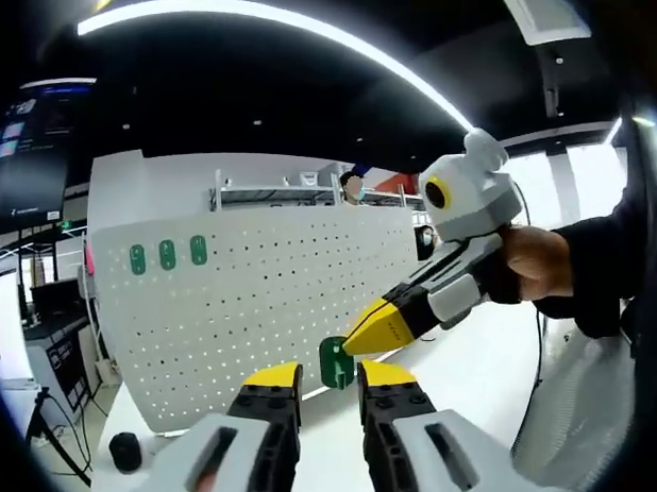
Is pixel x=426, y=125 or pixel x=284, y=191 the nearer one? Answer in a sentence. Pixel x=284, y=191 is closer to the camera.
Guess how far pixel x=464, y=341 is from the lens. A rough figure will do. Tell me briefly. Approximately 47 centimeters.
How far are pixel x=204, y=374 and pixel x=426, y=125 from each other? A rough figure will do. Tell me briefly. 408 centimeters or so.
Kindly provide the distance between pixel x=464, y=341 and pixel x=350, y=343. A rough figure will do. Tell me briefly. About 51 centimeters apart.
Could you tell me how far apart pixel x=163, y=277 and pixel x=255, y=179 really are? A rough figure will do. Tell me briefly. Straight line: 295 centimeters.
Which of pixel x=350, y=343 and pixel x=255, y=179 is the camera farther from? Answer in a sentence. My answer is pixel x=255, y=179.
